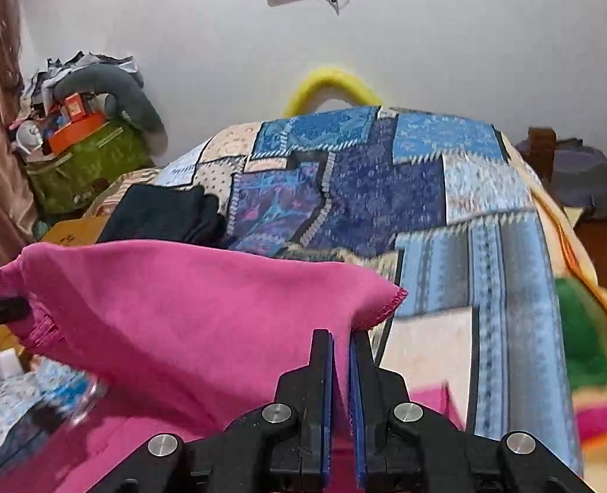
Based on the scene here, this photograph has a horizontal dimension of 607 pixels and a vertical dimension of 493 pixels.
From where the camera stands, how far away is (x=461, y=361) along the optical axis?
29.4 centimetres

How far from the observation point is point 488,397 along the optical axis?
253 millimetres

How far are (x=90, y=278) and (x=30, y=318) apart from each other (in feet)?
0.36

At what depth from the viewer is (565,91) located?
1.08 metres

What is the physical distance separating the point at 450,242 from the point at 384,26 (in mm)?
1115

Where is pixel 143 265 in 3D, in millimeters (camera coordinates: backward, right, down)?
(-170, -80, 9)

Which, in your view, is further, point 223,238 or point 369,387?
point 223,238

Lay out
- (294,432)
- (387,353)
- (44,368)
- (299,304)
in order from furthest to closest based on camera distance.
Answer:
1. (44,368)
2. (387,353)
3. (299,304)
4. (294,432)

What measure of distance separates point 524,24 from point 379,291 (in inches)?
56.27

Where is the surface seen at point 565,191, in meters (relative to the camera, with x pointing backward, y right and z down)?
(-1.039, 0.930, -0.205)

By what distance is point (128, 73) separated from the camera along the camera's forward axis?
1.45 m

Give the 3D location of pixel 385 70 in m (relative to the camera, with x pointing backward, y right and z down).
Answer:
(-1.276, 0.309, -0.694)

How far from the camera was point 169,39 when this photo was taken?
4.553ft

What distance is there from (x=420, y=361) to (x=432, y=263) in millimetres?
137

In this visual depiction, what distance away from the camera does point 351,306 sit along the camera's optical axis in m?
0.13

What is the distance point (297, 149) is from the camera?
68.7 cm

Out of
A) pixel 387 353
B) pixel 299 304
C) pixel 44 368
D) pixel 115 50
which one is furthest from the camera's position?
pixel 115 50

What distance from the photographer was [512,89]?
1162 mm

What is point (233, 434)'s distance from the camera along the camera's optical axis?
0.07 m

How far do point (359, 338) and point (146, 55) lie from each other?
5.993ft

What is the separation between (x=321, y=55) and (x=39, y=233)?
1613 mm

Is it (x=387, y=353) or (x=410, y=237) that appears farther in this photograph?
(x=410, y=237)

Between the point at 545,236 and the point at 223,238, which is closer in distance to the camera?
the point at 545,236
